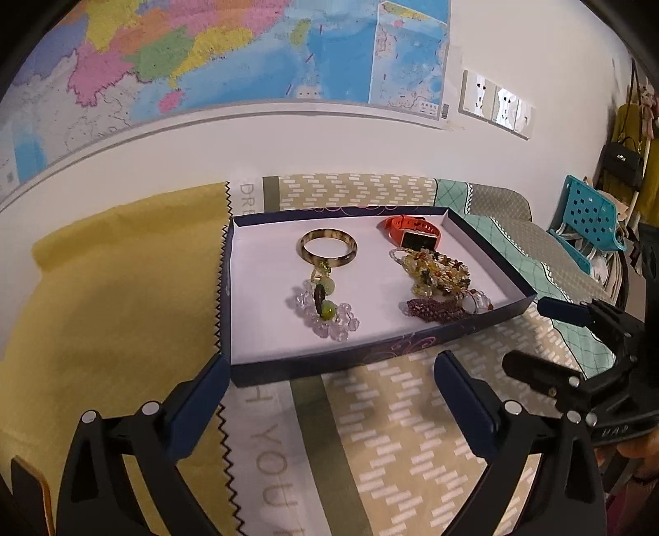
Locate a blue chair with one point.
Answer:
(589,215)

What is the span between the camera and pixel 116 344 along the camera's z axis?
16.0cm

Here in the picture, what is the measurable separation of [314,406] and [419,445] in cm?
7.5

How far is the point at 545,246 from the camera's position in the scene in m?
0.339

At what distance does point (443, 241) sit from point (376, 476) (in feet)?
0.945

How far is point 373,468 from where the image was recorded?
12.2 centimetres

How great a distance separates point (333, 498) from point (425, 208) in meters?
0.340

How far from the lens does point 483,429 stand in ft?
0.202

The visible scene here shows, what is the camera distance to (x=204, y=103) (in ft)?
0.775

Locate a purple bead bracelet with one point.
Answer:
(433, 310)

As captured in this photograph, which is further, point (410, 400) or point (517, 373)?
point (410, 400)

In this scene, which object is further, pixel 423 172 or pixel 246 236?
pixel 423 172

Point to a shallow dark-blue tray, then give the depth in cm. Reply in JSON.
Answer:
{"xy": [486, 252], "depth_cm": 27.2}

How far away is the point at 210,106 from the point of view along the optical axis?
0.796ft

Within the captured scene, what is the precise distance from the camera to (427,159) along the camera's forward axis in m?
0.381

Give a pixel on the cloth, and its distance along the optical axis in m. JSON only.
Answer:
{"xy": [391, 433], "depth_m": 0.139}

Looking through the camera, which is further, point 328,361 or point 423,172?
point 423,172

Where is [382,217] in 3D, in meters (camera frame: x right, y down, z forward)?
(0.067, -0.088, 0.314)

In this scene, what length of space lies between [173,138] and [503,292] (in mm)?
465

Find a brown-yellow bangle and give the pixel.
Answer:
[326,248]

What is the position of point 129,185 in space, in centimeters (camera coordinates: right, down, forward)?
(-29.6, -14.7, 26.4)

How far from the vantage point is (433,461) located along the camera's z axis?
0.404ft

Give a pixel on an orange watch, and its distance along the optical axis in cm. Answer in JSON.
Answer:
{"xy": [412, 233], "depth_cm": 27.2}
